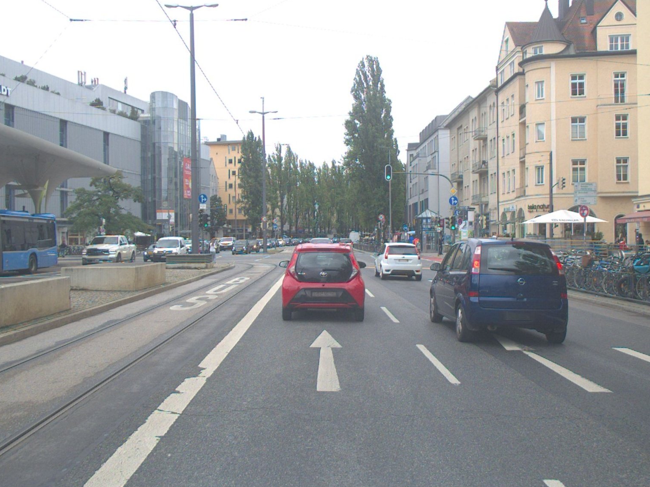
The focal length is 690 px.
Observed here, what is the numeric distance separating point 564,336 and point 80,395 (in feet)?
23.2

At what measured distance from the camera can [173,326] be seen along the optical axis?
12418 millimetres

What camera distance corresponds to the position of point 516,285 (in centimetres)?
1006

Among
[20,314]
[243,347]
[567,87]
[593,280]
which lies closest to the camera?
[243,347]

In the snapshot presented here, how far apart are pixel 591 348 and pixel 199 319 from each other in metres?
7.17

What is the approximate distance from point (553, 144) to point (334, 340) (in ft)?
191

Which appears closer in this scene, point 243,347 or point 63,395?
point 63,395

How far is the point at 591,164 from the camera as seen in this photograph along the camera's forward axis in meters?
63.5

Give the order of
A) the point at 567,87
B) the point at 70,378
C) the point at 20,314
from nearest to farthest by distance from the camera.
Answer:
the point at 70,378 < the point at 20,314 < the point at 567,87

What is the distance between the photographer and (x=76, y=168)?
155 ft

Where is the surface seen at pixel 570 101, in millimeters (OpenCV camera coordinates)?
(22579, -12498, 63349)

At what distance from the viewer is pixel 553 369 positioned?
27.9 ft

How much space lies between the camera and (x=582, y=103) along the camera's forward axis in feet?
209

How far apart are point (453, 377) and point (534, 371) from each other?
116 cm

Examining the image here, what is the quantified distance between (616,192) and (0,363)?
62143 mm

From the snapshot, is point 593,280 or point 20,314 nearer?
point 20,314

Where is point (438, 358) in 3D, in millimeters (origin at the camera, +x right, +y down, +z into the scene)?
(1502, 1454, 9145)

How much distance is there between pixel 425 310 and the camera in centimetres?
1572

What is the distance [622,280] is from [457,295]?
9603 mm

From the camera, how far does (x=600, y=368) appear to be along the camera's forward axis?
852 centimetres

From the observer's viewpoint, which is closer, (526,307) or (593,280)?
(526,307)

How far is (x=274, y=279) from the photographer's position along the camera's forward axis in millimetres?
26982

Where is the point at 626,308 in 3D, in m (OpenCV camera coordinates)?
(7.24, 1.48, 16.55)
